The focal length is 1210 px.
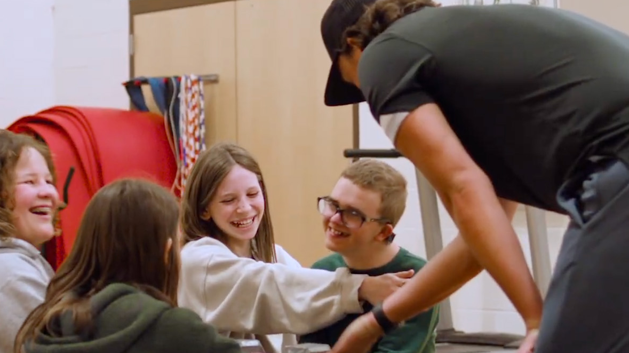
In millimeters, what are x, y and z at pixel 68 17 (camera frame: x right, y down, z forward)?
(-1539, -993, 7513)

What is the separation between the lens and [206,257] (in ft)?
8.55

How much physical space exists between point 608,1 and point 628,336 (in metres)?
3.86

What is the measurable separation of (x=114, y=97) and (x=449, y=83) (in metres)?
5.60

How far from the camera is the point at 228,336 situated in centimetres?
257

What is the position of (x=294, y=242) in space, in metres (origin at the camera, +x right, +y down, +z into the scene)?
(-0.10, 0.35, 6.38)

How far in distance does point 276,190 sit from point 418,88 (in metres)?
4.66

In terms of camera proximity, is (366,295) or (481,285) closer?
(366,295)

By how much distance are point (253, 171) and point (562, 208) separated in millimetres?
1125

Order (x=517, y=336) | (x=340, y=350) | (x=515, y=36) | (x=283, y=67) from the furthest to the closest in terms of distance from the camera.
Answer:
(x=283, y=67)
(x=517, y=336)
(x=340, y=350)
(x=515, y=36)

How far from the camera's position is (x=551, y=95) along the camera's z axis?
1786 millimetres

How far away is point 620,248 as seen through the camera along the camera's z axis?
5.61 ft

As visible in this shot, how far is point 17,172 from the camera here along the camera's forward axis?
2392mm

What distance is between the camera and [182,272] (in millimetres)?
2617

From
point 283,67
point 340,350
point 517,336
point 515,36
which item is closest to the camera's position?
point 515,36

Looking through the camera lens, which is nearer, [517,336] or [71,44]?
[517,336]

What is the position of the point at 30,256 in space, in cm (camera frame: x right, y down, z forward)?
(-55, 15, 232)

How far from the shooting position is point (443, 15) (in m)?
1.89

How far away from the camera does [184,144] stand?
653 centimetres

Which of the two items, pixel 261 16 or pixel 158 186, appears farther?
pixel 261 16

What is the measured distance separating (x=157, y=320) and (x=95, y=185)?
4.26 m

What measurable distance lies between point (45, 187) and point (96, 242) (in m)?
0.44

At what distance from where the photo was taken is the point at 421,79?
6.03 feet
